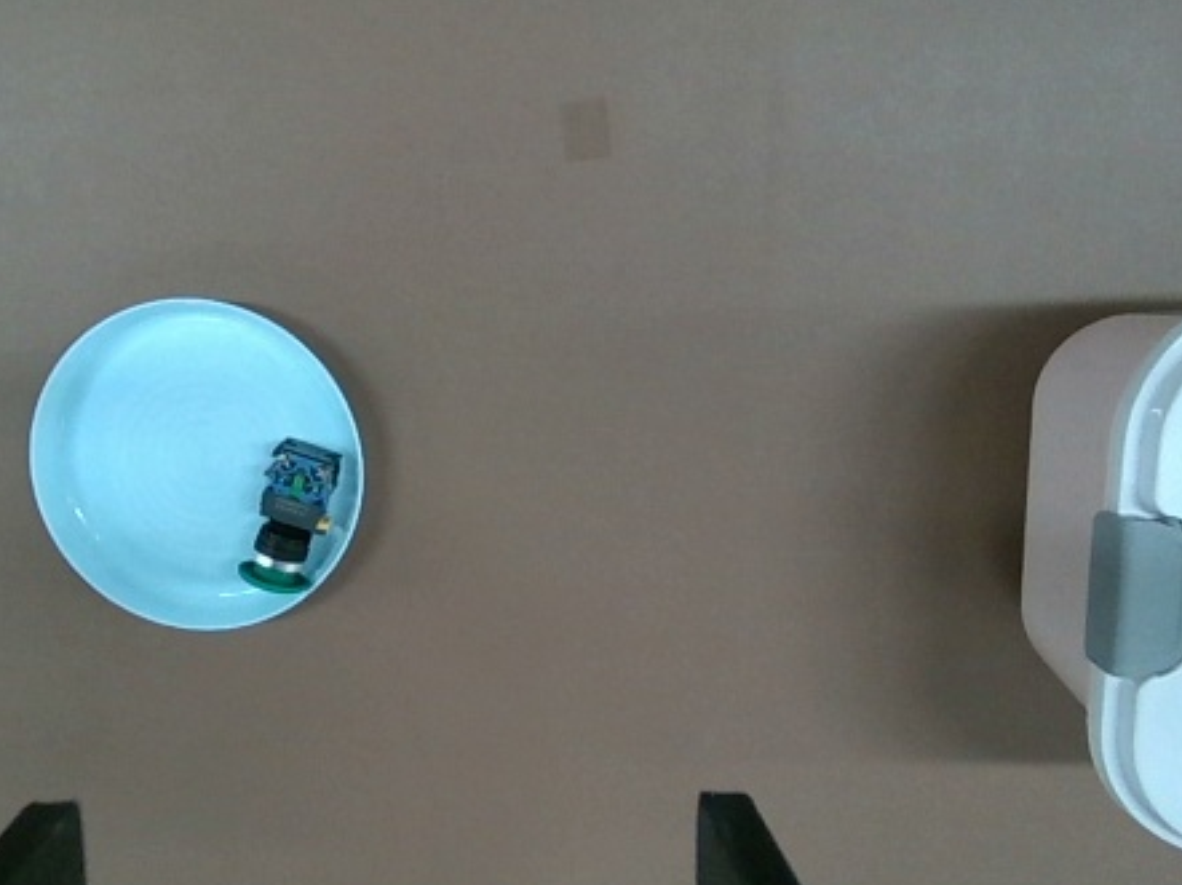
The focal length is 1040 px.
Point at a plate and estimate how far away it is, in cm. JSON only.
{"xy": [135, 466], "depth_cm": 58.1}
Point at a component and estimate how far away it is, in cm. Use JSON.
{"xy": [295, 506], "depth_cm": 55.0}
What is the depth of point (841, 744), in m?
0.584
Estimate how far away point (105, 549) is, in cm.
59.0
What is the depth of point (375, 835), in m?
0.616
